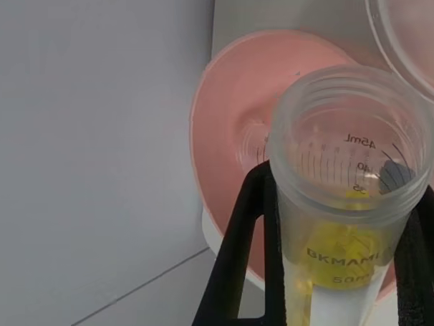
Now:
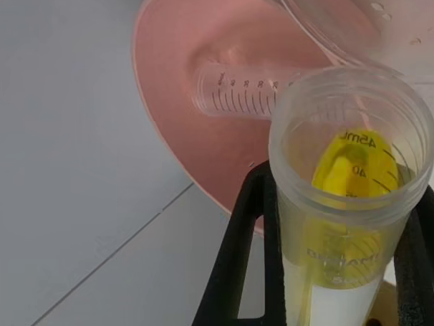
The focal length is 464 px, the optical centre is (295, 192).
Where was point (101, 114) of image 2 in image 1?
[138, 161]
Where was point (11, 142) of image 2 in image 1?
[52, 165]
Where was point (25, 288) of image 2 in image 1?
[15, 321]
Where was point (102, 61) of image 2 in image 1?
[153, 111]
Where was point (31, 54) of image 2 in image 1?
[97, 88]
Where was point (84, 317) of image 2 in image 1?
out of view
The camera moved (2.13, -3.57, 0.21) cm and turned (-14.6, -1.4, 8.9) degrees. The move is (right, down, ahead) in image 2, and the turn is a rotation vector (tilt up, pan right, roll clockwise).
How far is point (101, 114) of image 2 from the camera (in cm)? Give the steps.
Same point in image 1: (138, 161)
Lens distortion: small
Corrected for the turn = (138, 161) rotated by (14.6, 1.4, -8.9) degrees = (132, 64)
Disparity in y = 64 − 114 = -50 px
Pixels from centre = 64 − 192 = -128 px
Depth = (focal length × move down − pixels from centre × move ahead) ÷ disparity = (464 × (-3.57) − (-128) × 0.21) ÷ (-50) = (-1656.48 − (-26.88)) ÷ (-50) = -1629.6 ÷ (-50) = 32.6 cm
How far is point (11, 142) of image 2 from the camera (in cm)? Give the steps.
Same point in image 1: (52, 165)
Lens distortion: small
Corrected for the turn = (52, 165) rotated by (14.6, 1.4, -8.9) degrees = (47, 83)
Disparity in y = 83 − 142 = -59 px
Pixels from centre = 83 − 192 = -109 px
Depth = (focal length × move down − pixels from centre × move ahead) ÷ disparity = (464 × (-3.57) − (-109) × 0.21) ÷ (-59) = (-1656.48 − (-22.89)) ÷ (-59) = -1633.59 ÷ (-59) = 27.7 cm
